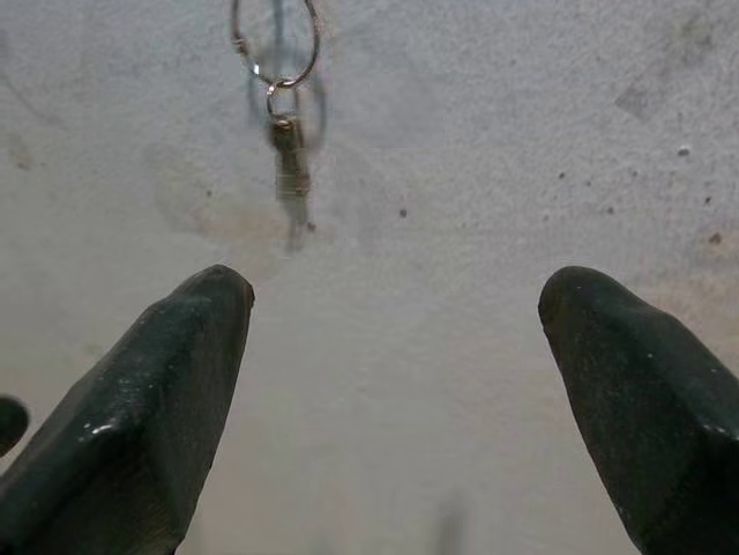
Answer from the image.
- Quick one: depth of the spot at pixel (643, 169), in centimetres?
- About 15.1 cm.
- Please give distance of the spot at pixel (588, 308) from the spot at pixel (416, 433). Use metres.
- About 0.186 m.
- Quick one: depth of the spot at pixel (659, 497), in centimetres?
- About 6.3 cm.
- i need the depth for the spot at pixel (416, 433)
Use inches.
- About 9.8 in.
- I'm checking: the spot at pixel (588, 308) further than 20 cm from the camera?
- No.
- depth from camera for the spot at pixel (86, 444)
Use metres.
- About 0.054 m.
